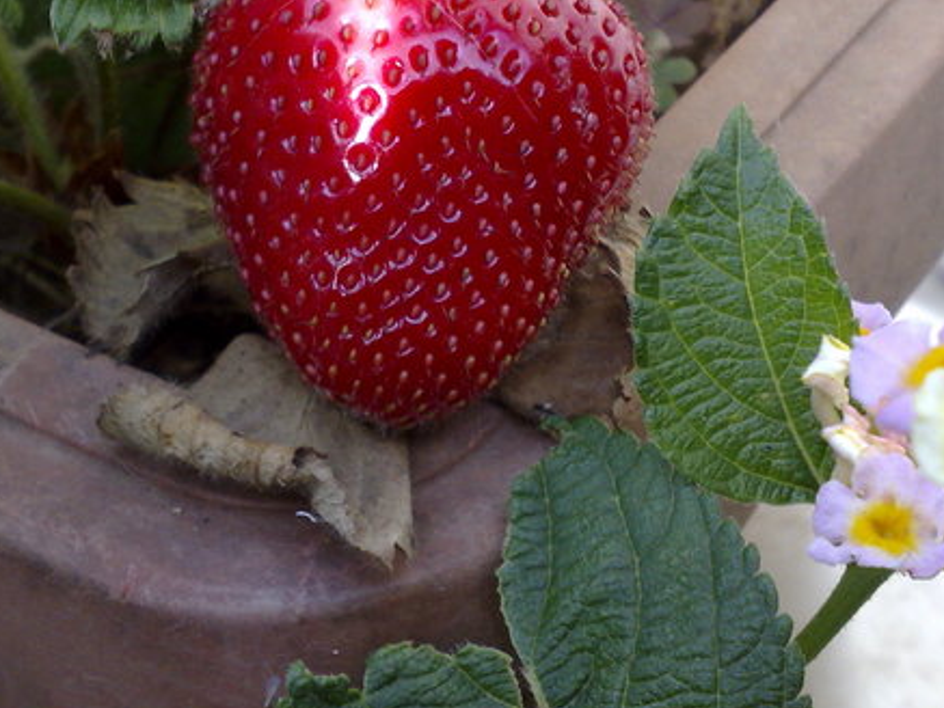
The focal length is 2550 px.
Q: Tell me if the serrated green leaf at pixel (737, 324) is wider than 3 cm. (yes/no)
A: no
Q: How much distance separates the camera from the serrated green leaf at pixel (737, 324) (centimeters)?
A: roughly 20.2 cm
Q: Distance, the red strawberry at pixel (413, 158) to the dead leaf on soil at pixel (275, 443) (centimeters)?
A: roughly 2.6 cm
